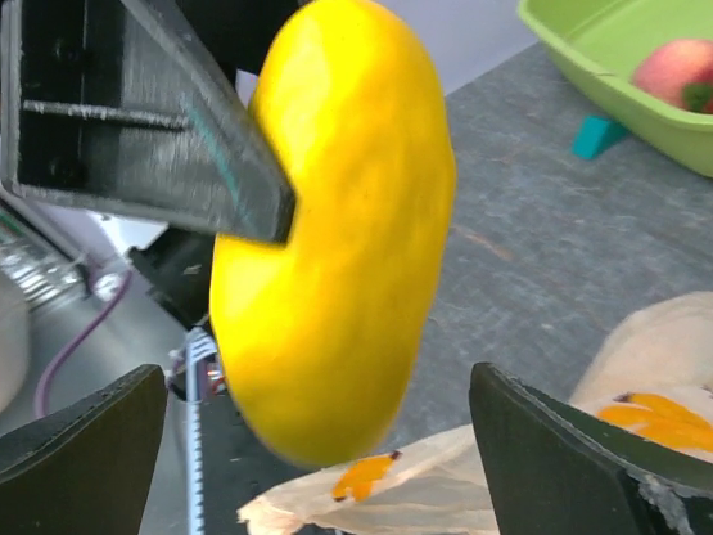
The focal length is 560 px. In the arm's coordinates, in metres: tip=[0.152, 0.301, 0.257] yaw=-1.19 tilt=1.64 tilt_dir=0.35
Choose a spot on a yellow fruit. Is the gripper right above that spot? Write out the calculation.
Yellow fruit: at (323, 299)
Where the gripper would land: (318, 374)
Error right in the picture ≈ 0.015 m
Error up in the picture ≈ -0.003 m
Picture right, in the arm's axes = (cos(yaw), sin(yaw)) = (cos(-1.19), sin(-1.19)) = (0.372, -0.928)
Picture up, in the arm's axes = (-sin(yaw), cos(yaw)) = (0.928, 0.372)
Move = error right * picture right + error up * picture up = 0.015 * (0.372, -0.928) + (-0.003) * (0.928, 0.372) = (0.003, -0.015) m
New position = tip + move = (0.152, 0.301) + (0.003, -0.015) = (0.155, 0.286) m
Length of the move = sqrt(0.003^2 + (-0.015)^2) = 0.015 m
Lined up (within 0.02 m)? 0.015 < 0.02, so yes
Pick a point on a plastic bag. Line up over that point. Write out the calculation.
Plastic bag: at (410, 494)
Where the gripper would land: (318, 374)
Error right in the picture ≈ -0.028 m (measured parallel to the ground, though from here the point appears right of the landing spot)
Error up in the picture ≈ 0.040 m (measured parallel to the ground, though from here the point appears below the landing spot)
Picture right, in the arm's axes = (cos(yaw), sin(yaw)) = (cos(-1.19), sin(-1.19)) = (0.372, -0.928)
Picture up, in the arm's axes = (-sin(yaw), cos(yaw)) = (0.928, 0.372)
Move = error right * picture right + error up * picture up = -0.028 * (0.372, -0.928) + 0.040 * (0.928, 0.372) = (0.027, 0.041) m
New position = tip + move = (0.152, 0.301) + (0.027, 0.041) = (0.179, 0.342) m
Length of the move = sqrt(0.027^2 + 0.041^2) = 0.049 m
Lined up before moving (within 0.02 m)? 0.049 >= 0.02, so no
